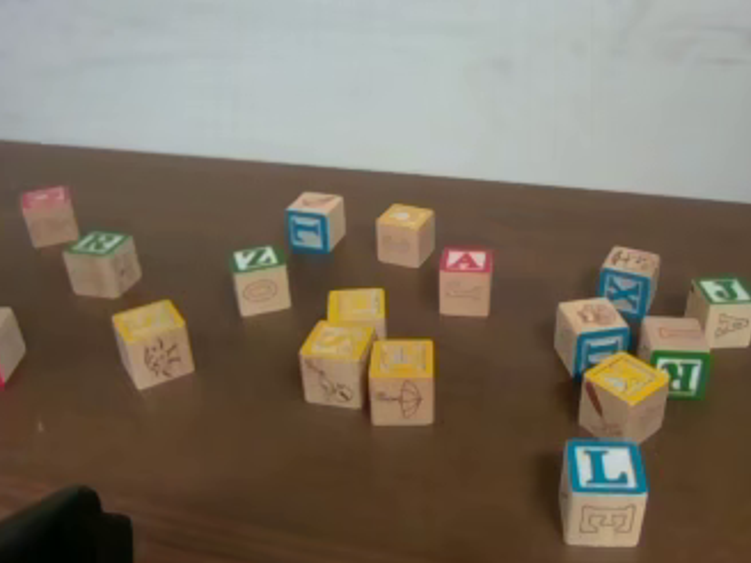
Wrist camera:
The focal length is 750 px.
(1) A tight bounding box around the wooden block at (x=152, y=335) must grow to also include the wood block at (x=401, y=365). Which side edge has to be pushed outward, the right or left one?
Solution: right
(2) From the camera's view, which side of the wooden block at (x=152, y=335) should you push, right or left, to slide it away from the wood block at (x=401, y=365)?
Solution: right
